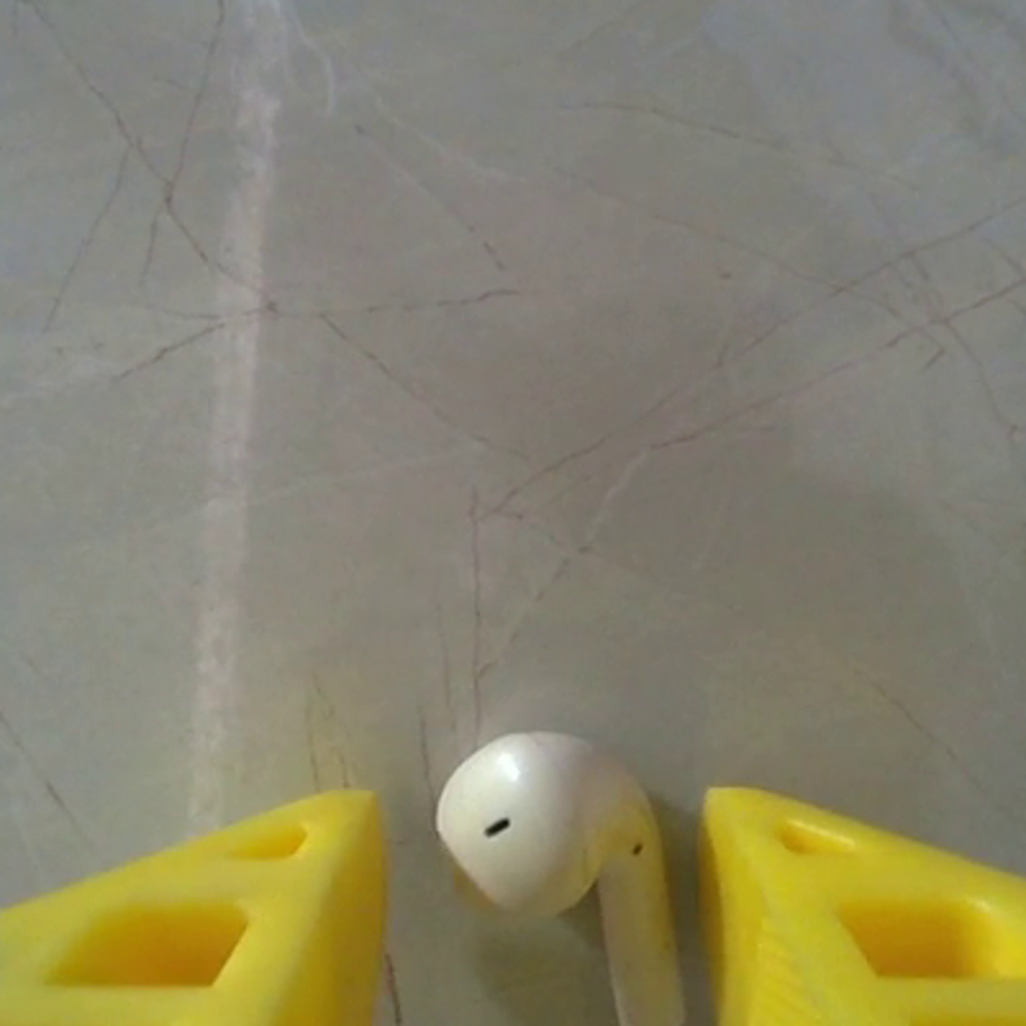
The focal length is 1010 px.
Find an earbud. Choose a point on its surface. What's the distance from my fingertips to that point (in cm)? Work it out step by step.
Where the fingertips would meet: at (540, 845), depth ≈ 9.3 cm
Earbud: at (545, 822), depth ≈ 8.7 cm
Forward = object depth - fingertip depth = 8.7 - 9.3 = -0.6 cm
Right of the fingertips ≈ 0.0 cm
Down from the fingertips ≈ -0.4 cm
Distance = √(forward² + right² + down²) = √((-0.6)² + 0.0² + (-0.4)²) = 0.7 cm
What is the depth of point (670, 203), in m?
0.091
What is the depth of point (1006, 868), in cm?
9.1
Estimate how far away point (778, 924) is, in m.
0.068
